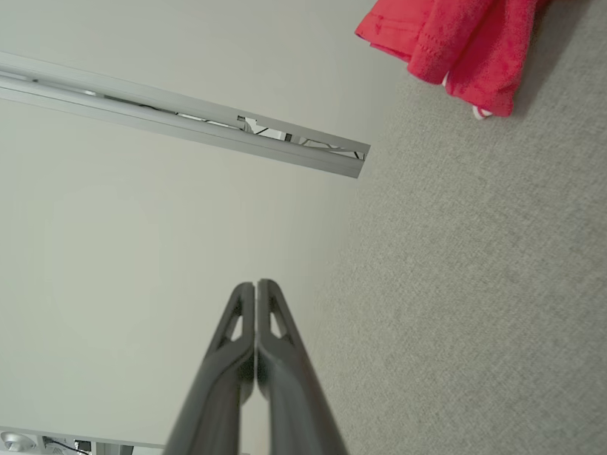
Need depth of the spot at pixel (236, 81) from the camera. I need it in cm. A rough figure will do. 65
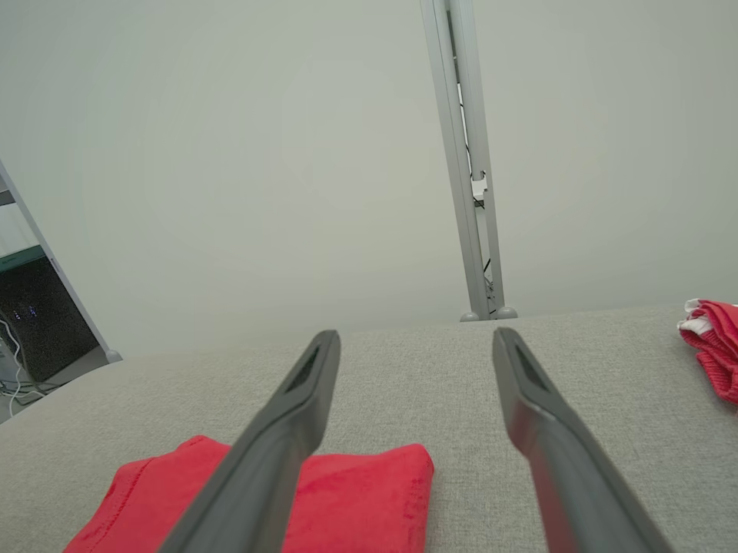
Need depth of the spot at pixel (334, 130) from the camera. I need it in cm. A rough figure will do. 70
